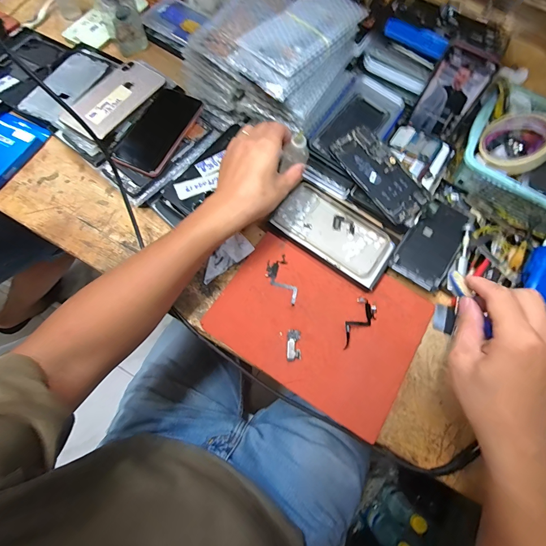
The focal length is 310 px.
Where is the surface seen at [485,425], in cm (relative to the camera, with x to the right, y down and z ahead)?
(16.8, 12.1, 24.9)

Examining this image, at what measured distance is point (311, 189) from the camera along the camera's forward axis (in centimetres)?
48.5

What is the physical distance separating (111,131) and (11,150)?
0.151m

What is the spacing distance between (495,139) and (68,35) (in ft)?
2.511

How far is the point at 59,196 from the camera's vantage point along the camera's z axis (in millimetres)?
456

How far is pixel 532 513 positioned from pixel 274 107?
1.590 feet

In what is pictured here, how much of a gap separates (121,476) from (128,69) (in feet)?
1.847

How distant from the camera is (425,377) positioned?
0.404 metres

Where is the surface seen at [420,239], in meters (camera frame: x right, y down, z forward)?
(0.212, -0.048, 0.451)

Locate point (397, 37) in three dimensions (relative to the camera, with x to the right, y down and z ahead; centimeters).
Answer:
(17.6, -33.5, 44.7)

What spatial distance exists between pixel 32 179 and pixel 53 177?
0.092ft

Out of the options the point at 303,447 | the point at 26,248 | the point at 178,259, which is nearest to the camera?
the point at 178,259

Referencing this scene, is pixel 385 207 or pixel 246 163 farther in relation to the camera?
pixel 385 207

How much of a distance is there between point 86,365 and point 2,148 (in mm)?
379

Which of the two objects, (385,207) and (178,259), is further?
(385,207)

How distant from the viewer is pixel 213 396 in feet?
1.824

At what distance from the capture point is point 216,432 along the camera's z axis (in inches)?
19.32

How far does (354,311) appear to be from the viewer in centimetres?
42.2

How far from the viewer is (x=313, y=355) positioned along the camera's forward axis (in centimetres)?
39.8

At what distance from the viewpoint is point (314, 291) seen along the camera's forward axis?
1.409 feet

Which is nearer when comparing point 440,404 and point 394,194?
point 440,404

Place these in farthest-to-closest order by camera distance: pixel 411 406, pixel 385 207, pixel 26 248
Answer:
pixel 26 248
pixel 385 207
pixel 411 406

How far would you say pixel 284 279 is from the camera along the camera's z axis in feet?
1.420
